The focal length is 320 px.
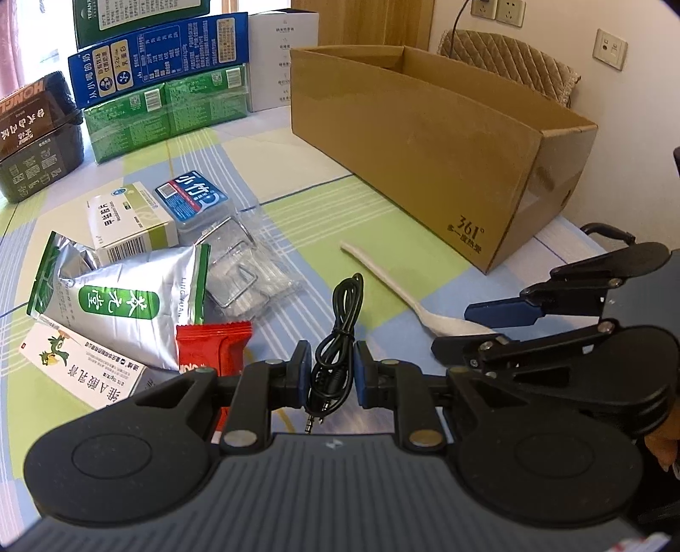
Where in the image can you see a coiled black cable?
(336, 340)

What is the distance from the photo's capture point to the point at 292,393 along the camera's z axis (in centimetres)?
10.2

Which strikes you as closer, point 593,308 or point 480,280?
point 593,308

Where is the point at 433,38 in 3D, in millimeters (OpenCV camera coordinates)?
(320, -743, 776)

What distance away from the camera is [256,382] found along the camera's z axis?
0.088m

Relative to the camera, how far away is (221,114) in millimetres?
446

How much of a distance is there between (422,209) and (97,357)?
285 millimetres

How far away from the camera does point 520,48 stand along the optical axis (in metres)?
0.549

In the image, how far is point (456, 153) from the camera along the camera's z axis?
0.220 m

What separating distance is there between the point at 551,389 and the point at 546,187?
198 millimetres

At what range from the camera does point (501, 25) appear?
580 mm

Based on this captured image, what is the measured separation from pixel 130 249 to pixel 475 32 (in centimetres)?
95.5

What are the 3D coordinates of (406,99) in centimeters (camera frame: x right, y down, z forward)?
(6.1, -14.3, 23.3)

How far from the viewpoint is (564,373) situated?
0.304 ft

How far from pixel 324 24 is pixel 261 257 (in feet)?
2.260

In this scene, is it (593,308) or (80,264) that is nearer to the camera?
(593,308)

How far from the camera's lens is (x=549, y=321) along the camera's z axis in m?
0.214

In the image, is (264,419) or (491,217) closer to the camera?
(264,419)
